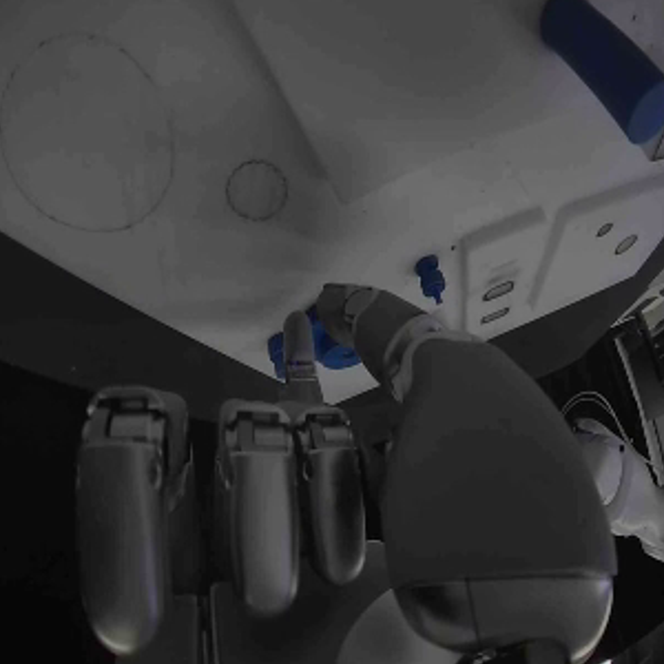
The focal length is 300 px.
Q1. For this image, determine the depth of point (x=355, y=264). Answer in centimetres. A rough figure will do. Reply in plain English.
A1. The depth of point (x=355, y=264) is 16cm.

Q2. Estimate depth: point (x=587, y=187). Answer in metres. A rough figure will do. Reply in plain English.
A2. Along the camera's viewing axis, point (x=587, y=187) is 0.12m out.

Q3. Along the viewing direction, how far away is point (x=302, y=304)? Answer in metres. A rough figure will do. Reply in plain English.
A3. The estimated depth of point (x=302, y=304) from the camera is 0.17m.

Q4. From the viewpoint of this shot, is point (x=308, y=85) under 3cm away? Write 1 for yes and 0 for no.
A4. 0

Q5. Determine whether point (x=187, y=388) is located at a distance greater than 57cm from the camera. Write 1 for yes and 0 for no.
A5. 0

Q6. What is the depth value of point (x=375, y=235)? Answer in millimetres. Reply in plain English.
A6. Point (x=375, y=235) has a depth from the camera of 141mm.

